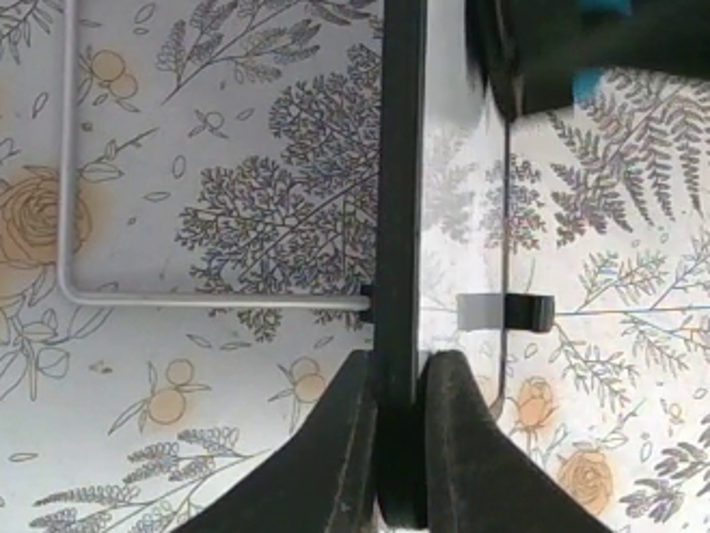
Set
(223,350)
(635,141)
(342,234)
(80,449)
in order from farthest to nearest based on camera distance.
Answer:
1. (635,141)
2. (342,234)
3. (223,350)
4. (80,449)

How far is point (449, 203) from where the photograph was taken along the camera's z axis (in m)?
0.15

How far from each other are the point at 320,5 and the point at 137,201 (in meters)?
0.10

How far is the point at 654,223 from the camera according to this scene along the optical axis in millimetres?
387

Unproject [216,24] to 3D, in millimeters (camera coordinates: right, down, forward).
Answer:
(-45, -80, 309)

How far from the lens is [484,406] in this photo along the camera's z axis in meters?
0.12

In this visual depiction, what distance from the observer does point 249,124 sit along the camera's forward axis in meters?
0.31

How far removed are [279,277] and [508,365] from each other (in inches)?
3.75

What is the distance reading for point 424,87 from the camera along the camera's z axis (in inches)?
4.93

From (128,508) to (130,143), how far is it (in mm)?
111

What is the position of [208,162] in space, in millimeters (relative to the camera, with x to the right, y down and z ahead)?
(-47, -34, 303)

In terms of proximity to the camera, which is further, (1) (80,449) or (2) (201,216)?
(2) (201,216)

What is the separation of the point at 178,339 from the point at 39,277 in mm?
45

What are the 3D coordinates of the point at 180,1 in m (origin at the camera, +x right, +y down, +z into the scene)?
(-0.056, -0.086, 0.304)

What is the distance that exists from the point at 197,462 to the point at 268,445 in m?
0.02

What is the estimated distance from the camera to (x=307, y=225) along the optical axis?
31.6 centimetres

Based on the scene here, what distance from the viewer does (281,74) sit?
31.8 centimetres

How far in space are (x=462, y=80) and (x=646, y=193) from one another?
0.784 feet

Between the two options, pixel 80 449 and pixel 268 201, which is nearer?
pixel 80 449

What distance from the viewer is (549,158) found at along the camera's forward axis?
36.5cm

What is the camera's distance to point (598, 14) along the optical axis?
0.638 feet

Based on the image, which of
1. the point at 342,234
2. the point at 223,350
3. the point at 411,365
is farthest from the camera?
the point at 342,234

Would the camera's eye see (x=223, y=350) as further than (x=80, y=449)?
Yes
